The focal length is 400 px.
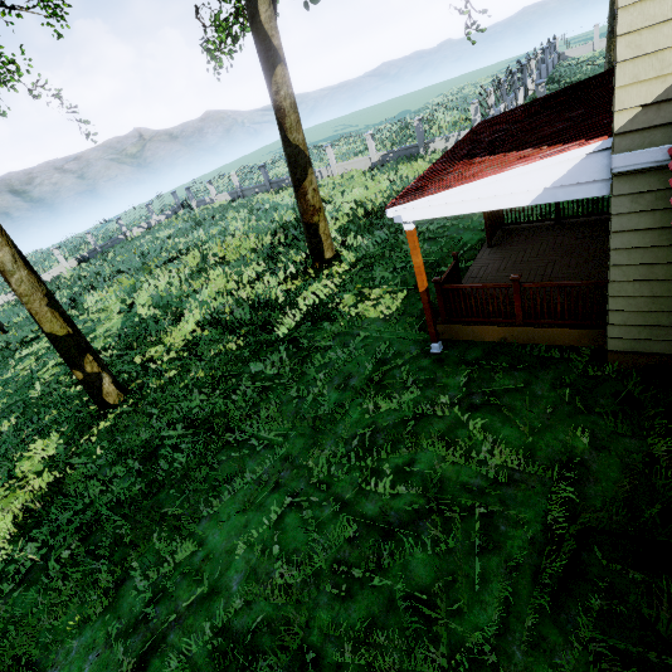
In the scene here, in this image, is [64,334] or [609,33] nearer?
[64,334]

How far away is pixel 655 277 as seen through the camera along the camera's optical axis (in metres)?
5.73

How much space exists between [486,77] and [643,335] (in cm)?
6022

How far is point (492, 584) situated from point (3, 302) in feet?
114

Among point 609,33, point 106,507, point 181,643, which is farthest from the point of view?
point 609,33

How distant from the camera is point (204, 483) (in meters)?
7.32

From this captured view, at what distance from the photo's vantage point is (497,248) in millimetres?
10790

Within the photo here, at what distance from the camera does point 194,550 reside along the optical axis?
6.18 meters

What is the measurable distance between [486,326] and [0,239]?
11.0 metres

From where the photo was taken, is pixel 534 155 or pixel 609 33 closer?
pixel 534 155

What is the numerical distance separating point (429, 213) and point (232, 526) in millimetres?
6036

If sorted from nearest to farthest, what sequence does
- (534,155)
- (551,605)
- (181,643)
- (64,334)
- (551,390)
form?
(551,605), (181,643), (534,155), (551,390), (64,334)

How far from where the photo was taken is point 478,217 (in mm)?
14109

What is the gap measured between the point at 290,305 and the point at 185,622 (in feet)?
28.5

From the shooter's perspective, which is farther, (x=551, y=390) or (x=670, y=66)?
(x=551, y=390)

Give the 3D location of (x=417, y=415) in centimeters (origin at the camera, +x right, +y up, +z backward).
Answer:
(140, -140, -716)

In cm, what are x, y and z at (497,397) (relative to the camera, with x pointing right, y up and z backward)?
(272, -103, -703)

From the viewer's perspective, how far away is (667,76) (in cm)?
454

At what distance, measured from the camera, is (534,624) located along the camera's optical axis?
4283 millimetres

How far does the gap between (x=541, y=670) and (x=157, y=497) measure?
6302 millimetres

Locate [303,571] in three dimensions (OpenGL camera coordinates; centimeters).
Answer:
(-43, -303, -517)

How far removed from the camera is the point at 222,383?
10.1 m

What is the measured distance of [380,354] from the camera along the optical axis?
9.06 metres
